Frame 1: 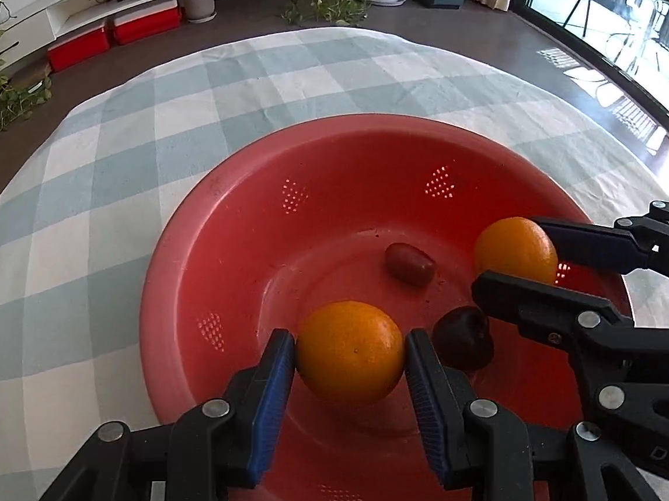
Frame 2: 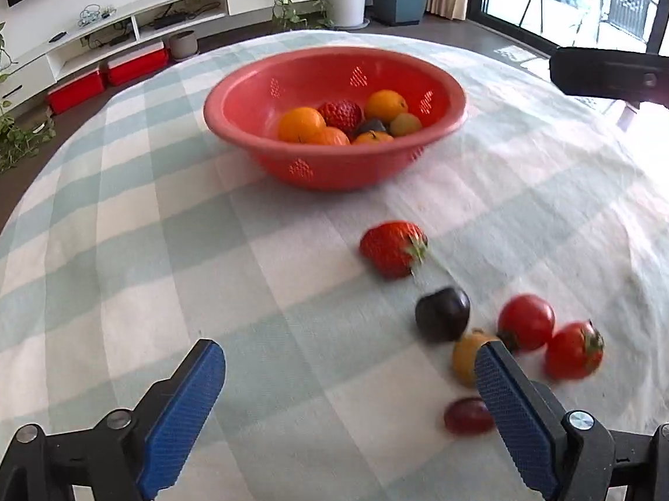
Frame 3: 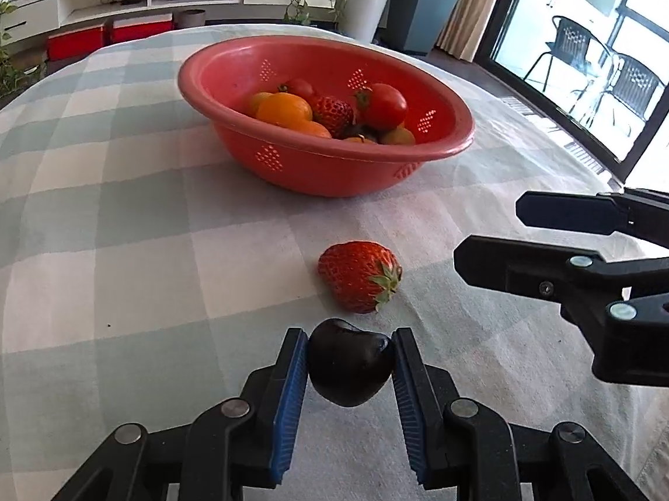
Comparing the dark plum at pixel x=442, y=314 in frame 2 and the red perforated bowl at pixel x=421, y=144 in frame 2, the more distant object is the red perforated bowl.
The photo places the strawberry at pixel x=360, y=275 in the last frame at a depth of 15.2 centimeters.
